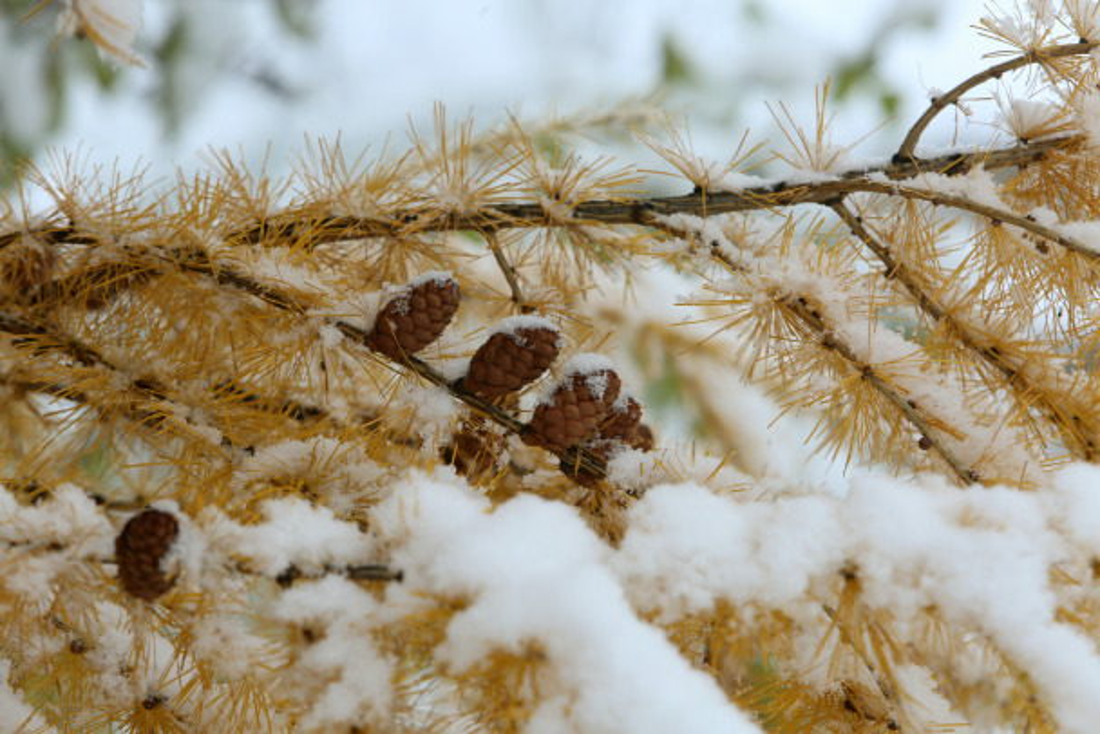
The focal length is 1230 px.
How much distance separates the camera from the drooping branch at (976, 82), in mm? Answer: roughly 340 mm
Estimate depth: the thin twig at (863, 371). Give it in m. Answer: roughly 0.33 m
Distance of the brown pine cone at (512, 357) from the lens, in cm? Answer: roughly 31 cm
